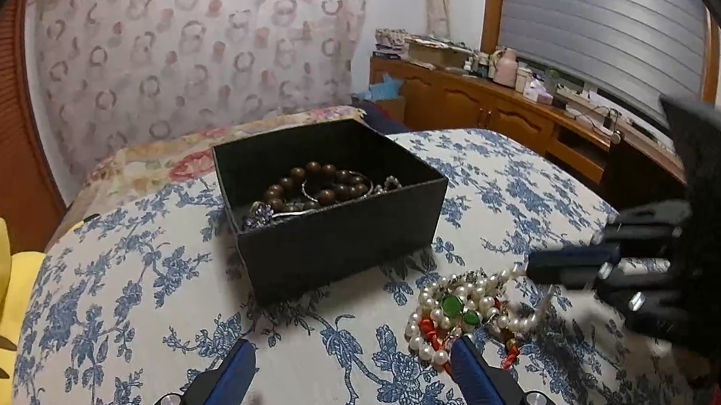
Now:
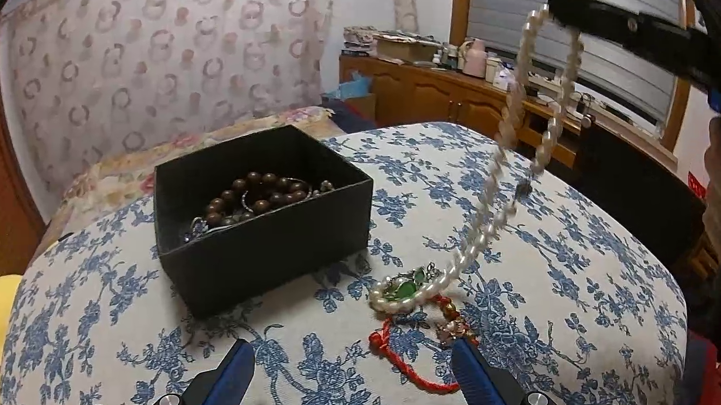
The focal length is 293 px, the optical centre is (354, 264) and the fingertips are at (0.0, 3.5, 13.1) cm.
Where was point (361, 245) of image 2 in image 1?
[426, 242]
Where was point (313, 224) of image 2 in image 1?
[383, 217]
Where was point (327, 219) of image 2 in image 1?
[397, 213]
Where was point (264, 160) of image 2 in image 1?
[321, 151]
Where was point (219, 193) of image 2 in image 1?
[277, 180]
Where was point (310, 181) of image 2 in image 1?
[371, 176]
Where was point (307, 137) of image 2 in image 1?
[371, 131]
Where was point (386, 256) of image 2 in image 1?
[449, 254]
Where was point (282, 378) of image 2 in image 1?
[356, 369]
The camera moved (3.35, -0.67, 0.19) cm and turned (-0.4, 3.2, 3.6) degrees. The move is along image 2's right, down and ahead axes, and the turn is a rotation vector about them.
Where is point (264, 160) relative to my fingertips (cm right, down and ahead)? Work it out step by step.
In image 1: (321, 151)
Lens distortion: too large to triangulate
Depth ≈ 24.0 cm
Right of the camera ≈ -7.9 cm
Down from the camera ≈ -9.2 cm
Offset = (right, down, depth) − fingertips = (-7.9, -9.2, 24.0) − (0.0, 3.5, 13.1) = (-7.9, -12.7, 10.9) cm
Between the fingers? no
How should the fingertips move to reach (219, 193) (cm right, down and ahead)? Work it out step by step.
In image 1: (277, 180)
Lens distortion: too large to triangulate
Depth ≈ 23.1 cm
Right of the camera ≈ -11.8 cm
Down from the camera ≈ -6.2 cm
Offset = (right, down, depth) − fingertips = (-11.8, -6.2, 23.1) − (0.0, 3.5, 13.1) = (-11.8, -9.7, 10.0) cm
Between the fingers? no
